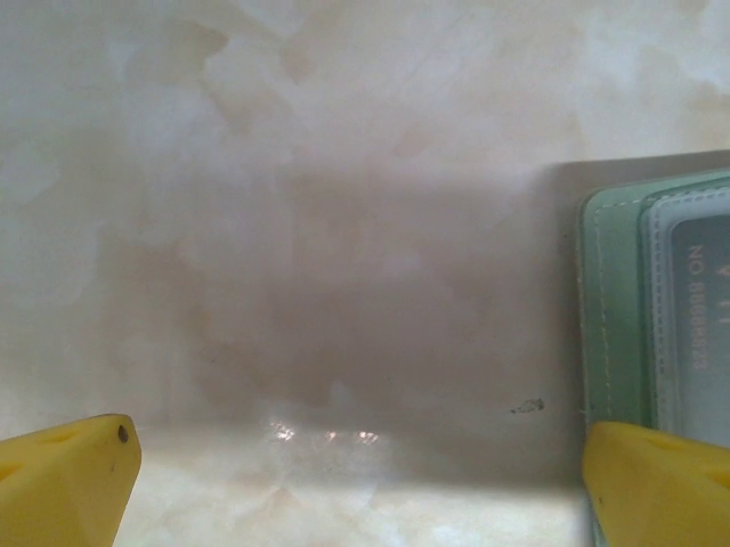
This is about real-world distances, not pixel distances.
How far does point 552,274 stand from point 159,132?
93mm

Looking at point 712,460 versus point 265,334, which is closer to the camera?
point 712,460

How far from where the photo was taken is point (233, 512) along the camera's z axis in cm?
11.3

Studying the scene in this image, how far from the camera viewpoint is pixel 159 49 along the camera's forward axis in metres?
0.10

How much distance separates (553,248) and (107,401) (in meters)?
0.11

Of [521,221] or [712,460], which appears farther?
[521,221]

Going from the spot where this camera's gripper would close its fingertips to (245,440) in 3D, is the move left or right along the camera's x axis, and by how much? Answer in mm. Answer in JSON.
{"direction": "left", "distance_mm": 28}

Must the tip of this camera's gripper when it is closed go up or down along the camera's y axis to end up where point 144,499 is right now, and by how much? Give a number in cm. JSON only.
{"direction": "down", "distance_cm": 2.3}

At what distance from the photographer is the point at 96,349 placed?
10.9cm

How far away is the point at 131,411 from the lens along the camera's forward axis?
0.11 m

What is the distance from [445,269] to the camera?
0.328 ft

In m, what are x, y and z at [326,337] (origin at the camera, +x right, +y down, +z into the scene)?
(-0.007, 0.014, 0.104)

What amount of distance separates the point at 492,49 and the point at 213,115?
0.06 m

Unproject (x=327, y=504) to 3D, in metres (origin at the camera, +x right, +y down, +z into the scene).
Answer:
(-0.007, 0.056, 0.111)

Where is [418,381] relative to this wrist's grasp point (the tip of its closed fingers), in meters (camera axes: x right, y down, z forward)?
(0.013, -0.010, 0.011)

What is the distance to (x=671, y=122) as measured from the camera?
0.302 ft

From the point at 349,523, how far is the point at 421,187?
84mm

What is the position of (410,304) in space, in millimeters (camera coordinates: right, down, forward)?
(12, 6, 102)

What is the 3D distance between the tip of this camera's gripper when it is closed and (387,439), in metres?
0.01

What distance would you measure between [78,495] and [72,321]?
0.05m

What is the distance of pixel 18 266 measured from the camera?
0.11 metres

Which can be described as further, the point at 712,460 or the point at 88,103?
the point at 88,103

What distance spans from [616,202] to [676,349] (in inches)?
1.25

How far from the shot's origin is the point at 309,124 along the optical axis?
98 mm

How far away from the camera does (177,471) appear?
0.11 meters
